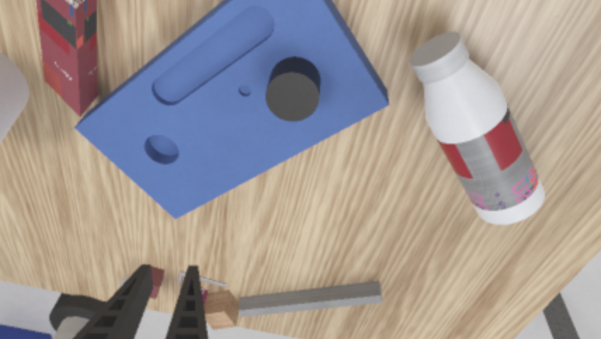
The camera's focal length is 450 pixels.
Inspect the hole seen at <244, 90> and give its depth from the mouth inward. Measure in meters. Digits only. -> 0.004
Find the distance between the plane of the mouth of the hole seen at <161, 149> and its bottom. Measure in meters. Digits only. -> 0.012
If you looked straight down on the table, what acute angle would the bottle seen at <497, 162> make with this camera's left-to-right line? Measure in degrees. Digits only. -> 57
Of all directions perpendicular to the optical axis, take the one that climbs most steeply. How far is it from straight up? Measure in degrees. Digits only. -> 53
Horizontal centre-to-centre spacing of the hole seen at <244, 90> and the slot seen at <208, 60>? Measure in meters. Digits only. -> 0.031
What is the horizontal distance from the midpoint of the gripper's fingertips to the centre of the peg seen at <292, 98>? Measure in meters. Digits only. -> 0.034
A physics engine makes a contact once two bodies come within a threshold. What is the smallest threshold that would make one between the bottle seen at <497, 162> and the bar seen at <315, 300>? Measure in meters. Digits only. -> 0.130
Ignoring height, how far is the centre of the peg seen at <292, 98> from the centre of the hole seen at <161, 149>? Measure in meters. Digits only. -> 0.118
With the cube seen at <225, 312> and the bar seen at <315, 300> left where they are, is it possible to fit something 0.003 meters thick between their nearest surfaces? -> yep
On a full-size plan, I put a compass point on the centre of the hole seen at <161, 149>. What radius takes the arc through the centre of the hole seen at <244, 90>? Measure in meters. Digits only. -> 0.085
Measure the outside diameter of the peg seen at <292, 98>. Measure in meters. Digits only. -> 0.033
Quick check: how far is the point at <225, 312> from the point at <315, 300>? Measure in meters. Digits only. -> 0.095
